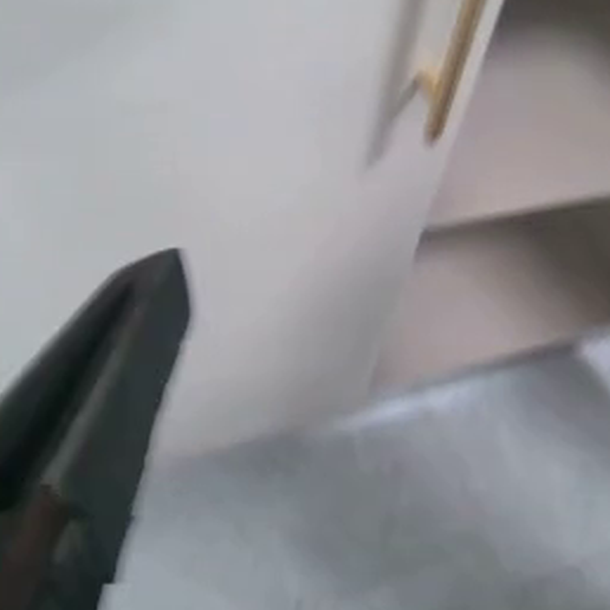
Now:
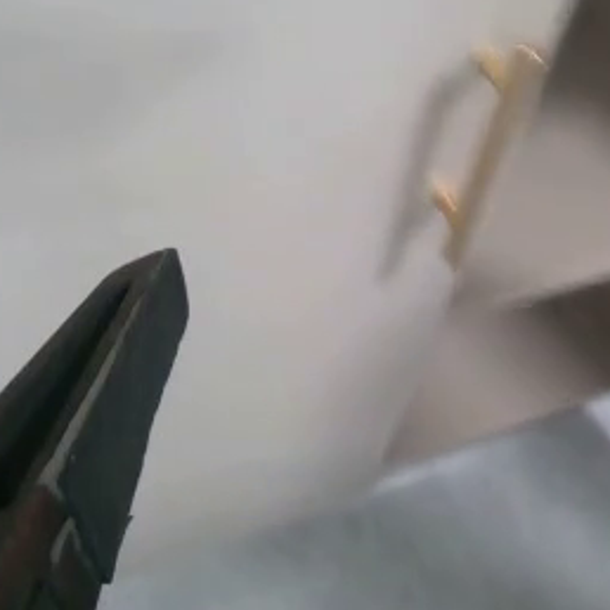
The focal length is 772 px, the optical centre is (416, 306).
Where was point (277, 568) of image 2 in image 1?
[272, 481]
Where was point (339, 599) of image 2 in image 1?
[330, 513]
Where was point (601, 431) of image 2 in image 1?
[592, 371]
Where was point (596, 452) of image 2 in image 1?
[587, 391]
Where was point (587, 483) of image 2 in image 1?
[576, 419]
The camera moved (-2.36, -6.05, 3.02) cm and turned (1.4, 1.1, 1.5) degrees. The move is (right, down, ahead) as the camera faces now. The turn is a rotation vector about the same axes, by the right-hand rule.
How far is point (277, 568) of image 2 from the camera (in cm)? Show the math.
In image 1: (272, 481)
Lens distortion: small
Without the rotation = (272, 481) rotated by (-1.4, -1.1, -1.5) degrees = (261, 506)
Shift in y = 506 - 568 = -62 px
Pixels from centre = 506 - 306 = 200 px
Depth = (focal length * move down - pixels from centre * move ahead) / shift = (772 * (-6.05) - 200 * 3.02) / (-62) = (-4670.6 - 604) / (-62) = -5274.6 / (-62) = 85.1 cm
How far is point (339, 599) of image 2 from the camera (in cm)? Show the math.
In image 1: (330, 513)
Lens distortion: small
Without the rotation = (330, 513) rotated by (-1.4, -1.1, -1.5) degrees = (320, 536)
Shift in y = 536 - 599 = -63 px
Pixels from centre = 536 - 306 = 230 px
Depth = (focal length * move down - pixels from centre * move ahead) / shift = (772 * (-6.05) - 230 * 3.02) / (-63) = (-4670.6 - 694.6) / (-63) = -5365.2 / (-63) = 85.2 cm
